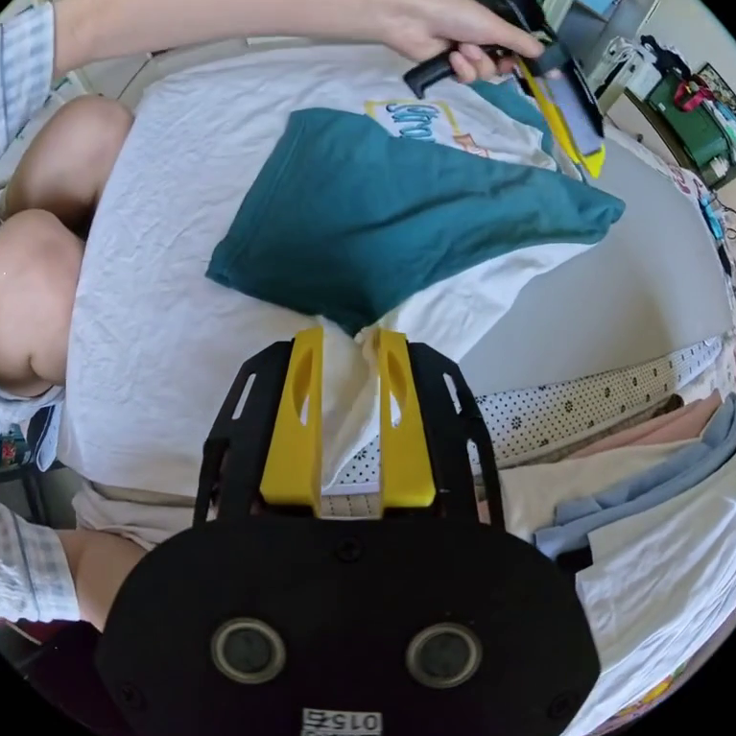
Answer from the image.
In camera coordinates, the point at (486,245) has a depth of 0.255 m.
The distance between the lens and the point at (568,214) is 0.278 m.
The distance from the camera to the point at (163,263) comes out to 0.216 m.
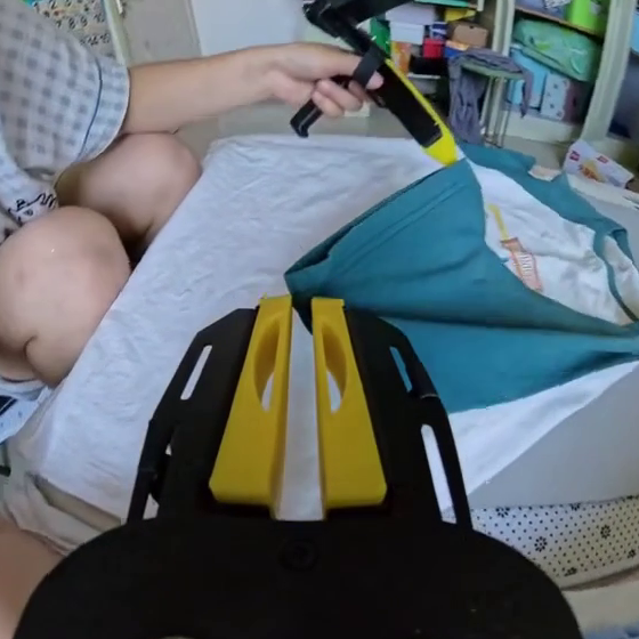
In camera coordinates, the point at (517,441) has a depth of 0.250 m.
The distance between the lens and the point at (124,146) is 0.422 m.
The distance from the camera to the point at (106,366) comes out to 0.313 m.
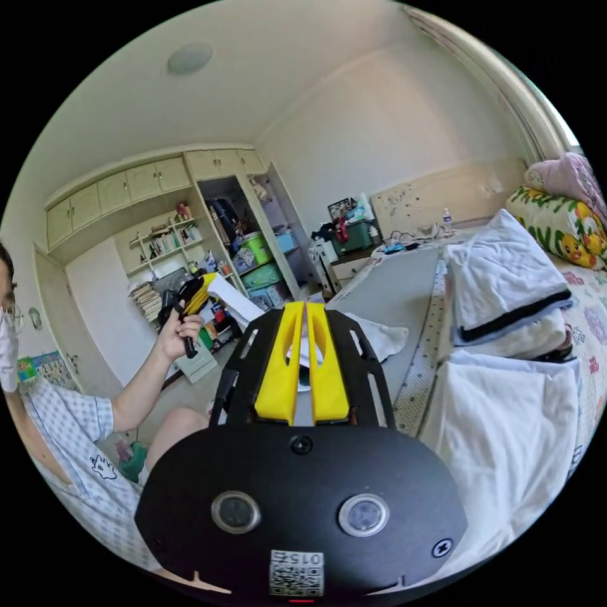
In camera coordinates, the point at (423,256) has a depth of 1.256 m.
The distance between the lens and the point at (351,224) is 2.311 m.
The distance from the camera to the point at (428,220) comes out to 1.838 m.
